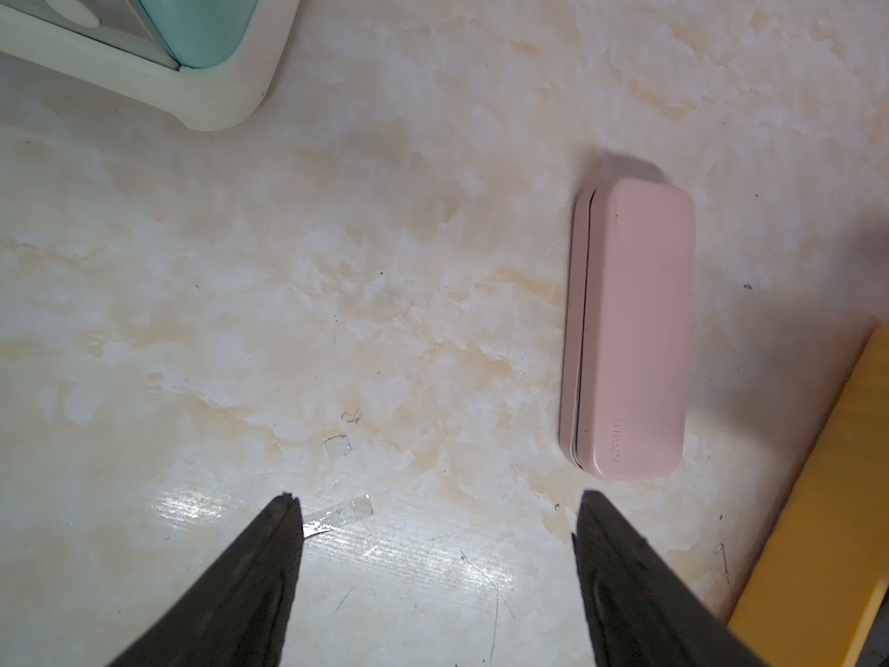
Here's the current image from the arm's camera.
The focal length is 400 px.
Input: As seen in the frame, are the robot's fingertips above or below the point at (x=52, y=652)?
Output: The robot's fingertips appear above the point at (x=52, y=652) in the frame.
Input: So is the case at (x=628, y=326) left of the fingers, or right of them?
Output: I'd say right.
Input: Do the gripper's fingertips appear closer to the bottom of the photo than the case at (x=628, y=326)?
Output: Yes.
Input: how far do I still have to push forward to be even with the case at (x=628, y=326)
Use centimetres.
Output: 12.9 cm forward.
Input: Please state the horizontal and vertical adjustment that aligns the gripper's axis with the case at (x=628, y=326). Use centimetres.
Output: Go 10.9 cm right and 2.6 cm down.
